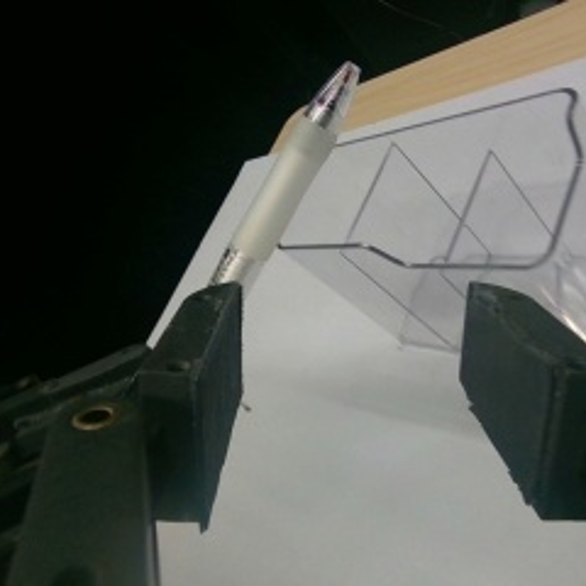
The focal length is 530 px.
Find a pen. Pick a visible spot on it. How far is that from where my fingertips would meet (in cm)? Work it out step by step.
Where the fingertips would meet: at (348, 323), depth ~ 11.2 cm
Pen: at (306, 152), depth ~ 13.4 cm
Ahead = object depth - fingertip depth = 13.4 - 11.2 = 2.2 cm
Right of the fingertips ~ -0.9 cm
Down from the fingertips ~ -4.2 cm
Total distance = sqrt(ahead**2 + right**2 + down**2) = sqrt(2.2**2 + (-0.9)**2 + (-4.2)**2) = 4.8 cm
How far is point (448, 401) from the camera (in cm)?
26.3
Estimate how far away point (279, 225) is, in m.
0.14
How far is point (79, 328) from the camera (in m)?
1.16
